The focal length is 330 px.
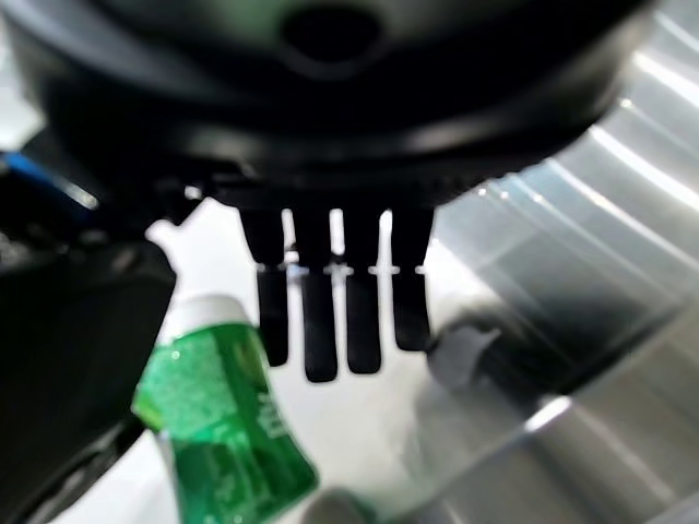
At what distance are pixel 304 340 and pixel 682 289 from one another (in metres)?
0.15

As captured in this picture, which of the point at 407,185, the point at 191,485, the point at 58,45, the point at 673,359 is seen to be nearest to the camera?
the point at 58,45

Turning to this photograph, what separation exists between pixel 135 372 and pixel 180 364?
0.083ft

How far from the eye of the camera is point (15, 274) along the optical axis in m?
0.05

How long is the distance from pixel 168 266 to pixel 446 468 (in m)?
0.14

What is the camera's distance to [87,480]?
0.280ft

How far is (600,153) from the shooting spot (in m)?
0.17

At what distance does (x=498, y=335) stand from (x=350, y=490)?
102 millimetres

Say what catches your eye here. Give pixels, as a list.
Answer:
- pack (224, 420)

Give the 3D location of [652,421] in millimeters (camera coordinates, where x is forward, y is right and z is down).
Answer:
(127, 119, 58)

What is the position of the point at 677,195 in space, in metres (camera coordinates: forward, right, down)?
(0.142, 0.144, -0.034)

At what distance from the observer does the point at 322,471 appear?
0.540 feet

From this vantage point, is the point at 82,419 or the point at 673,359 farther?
the point at 673,359

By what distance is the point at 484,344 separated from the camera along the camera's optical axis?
0.524 ft

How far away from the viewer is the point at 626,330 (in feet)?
0.44

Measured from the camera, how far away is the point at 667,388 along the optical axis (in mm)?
129

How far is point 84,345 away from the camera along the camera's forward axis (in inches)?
2.61
